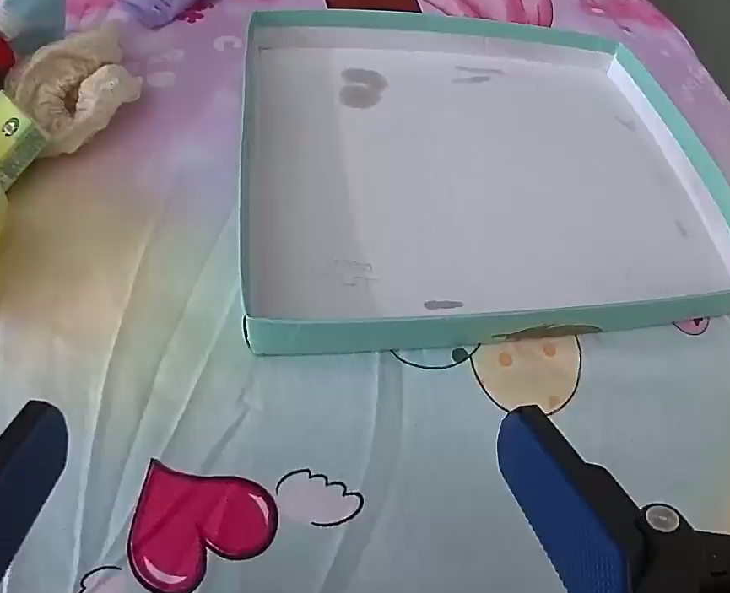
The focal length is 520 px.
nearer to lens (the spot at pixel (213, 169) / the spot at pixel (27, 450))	spot at pixel (27, 450)
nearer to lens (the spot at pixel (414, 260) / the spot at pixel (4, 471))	spot at pixel (4, 471)
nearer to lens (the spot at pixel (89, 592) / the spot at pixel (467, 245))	spot at pixel (89, 592)
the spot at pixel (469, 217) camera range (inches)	10.4
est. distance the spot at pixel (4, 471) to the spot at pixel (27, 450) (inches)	0.4
